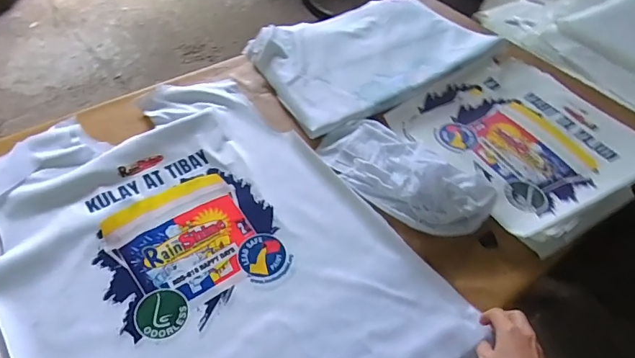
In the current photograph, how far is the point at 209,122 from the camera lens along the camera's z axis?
0.83m

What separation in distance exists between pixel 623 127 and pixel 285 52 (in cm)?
73.1

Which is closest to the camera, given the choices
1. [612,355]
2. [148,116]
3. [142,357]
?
[142,357]

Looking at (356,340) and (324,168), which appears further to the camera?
(324,168)

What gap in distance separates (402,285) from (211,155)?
15.92 inches

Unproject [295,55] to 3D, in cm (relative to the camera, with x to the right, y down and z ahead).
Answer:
(-4.9, -27.6, 95.4)

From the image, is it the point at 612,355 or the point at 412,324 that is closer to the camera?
the point at 412,324

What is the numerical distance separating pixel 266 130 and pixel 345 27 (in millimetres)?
420

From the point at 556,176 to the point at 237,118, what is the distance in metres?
0.61

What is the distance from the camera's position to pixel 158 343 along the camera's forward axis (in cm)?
57.8

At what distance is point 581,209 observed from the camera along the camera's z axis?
0.74m

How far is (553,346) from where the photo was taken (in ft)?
4.66

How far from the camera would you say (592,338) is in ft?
4.36

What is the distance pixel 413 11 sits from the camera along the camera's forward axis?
1124 mm

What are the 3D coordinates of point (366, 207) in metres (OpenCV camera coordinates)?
(0.082, 0.048, 0.737)

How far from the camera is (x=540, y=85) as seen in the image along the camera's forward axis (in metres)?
0.98

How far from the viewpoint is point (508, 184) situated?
2.532 ft

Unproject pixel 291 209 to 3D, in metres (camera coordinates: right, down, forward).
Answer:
(-0.044, 0.051, 0.727)

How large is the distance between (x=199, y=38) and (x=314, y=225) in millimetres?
2063

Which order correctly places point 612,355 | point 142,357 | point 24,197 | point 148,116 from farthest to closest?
point 612,355, point 148,116, point 24,197, point 142,357

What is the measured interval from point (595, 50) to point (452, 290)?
0.85 meters

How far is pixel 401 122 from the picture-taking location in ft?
2.81

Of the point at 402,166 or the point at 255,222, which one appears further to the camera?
the point at 402,166
